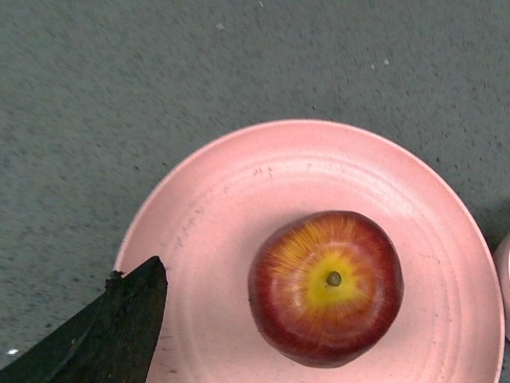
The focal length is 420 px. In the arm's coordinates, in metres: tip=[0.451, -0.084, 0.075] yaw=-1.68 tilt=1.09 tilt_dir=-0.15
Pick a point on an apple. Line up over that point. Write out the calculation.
Apple: at (325, 281)
Spot straight below the gripper: (295, 357)
Error right in the picture ≈ 0.013 m
Error up in the picture ≈ 0.031 m
Picture right, in the arm's axes = (cos(yaw), sin(yaw)) = (cos(-1.68), sin(-1.68)) = (-0.109, -0.994)
Picture up, in the arm's axes = (-sin(yaw), cos(yaw)) = (0.994, -0.109)
Move = error right × picture right + error up × picture up = 0.013 × (-0.109, -0.994) + 0.031 × (0.994, -0.109) = (0.029, -0.016) m
New position = tip + move = (0.451, -0.084) + (0.029, -0.016) = (0.480, -0.100) m
Distance to move = √(0.029² + (-0.016)²) = 0.033 m
Lined up to begin with (within 0.02 m)? 0.033 ≥ 0.02, so no
